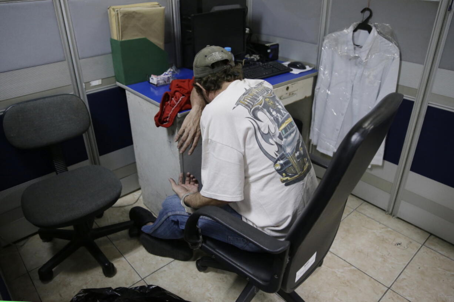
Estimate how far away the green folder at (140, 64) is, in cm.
196.2
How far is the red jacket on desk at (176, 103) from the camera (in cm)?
166.3
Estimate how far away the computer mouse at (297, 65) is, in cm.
227.0
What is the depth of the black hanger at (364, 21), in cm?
193.8
